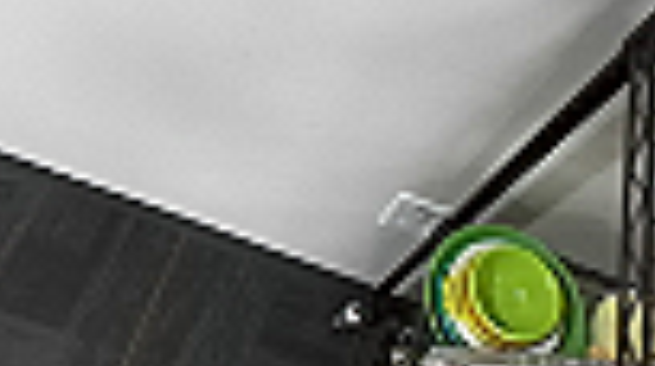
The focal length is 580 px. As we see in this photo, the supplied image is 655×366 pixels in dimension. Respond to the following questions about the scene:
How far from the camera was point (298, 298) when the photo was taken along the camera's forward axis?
1288 mm

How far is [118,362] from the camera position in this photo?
1146 millimetres

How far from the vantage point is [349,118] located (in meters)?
0.779

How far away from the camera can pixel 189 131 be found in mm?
946

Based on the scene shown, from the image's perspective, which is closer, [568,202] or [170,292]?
[568,202]

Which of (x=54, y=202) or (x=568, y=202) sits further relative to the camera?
(x=54, y=202)

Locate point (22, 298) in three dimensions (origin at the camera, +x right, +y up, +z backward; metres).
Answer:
(-0.607, -0.231, -1.144)

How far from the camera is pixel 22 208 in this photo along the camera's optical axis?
3.996 feet

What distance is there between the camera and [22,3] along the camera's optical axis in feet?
2.588

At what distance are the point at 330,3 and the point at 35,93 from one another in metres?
0.630

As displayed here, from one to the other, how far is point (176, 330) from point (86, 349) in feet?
0.576

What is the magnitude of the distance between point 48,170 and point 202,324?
1.573ft

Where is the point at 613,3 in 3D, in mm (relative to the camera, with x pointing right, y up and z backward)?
(257, 162, -517)

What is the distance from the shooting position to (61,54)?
868mm

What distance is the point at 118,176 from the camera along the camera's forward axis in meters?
1.192

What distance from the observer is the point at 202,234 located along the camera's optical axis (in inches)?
50.53

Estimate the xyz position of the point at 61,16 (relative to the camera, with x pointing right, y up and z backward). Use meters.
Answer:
(-0.361, 0.226, -0.787)

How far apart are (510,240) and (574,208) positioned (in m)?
0.122

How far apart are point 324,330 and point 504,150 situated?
0.686 m

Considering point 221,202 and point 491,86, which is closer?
point 491,86

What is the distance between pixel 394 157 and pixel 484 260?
0.634 ft
